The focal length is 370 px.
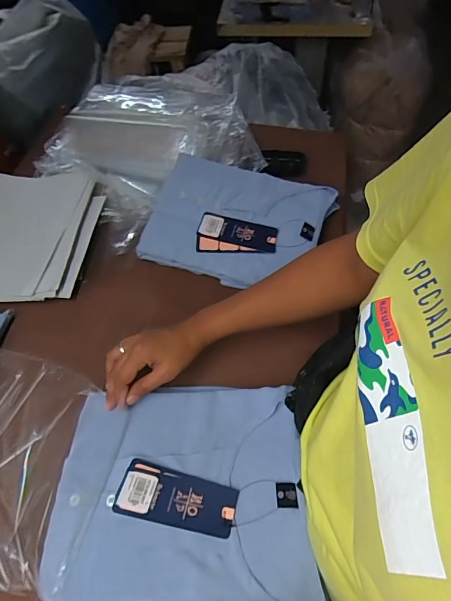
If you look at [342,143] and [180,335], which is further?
[342,143]

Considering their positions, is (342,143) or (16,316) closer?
(16,316)

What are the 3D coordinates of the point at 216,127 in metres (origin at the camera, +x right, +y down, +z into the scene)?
(-0.015, -0.355, 0.759)

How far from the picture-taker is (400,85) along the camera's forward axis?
1.25 metres

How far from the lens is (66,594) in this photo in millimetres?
353

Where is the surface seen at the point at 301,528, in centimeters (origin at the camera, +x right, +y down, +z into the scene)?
(8.0, 23.5, 39.0)

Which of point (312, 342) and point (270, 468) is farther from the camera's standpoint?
point (312, 342)

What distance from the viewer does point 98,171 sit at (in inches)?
28.73

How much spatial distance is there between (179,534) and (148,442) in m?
0.10

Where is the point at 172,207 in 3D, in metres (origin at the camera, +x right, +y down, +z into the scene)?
(-0.084, -0.153, 0.612)

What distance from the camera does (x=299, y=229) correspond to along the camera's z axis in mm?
586

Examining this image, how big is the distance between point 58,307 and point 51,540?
31.1 centimetres

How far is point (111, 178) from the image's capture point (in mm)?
717

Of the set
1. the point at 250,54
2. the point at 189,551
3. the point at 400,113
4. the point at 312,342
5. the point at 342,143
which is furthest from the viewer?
the point at 400,113

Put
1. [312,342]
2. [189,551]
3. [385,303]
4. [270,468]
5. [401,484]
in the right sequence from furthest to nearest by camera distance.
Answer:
[312,342] → [270,468] → [189,551] → [385,303] → [401,484]

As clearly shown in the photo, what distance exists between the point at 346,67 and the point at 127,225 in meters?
1.15

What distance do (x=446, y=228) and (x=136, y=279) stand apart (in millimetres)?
468

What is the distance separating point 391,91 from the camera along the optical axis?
1270mm

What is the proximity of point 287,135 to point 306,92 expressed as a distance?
0.19 m

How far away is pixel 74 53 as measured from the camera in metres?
0.91

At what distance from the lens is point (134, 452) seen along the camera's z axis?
43.5 centimetres

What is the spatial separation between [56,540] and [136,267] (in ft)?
1.20

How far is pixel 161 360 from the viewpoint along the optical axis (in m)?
0.45
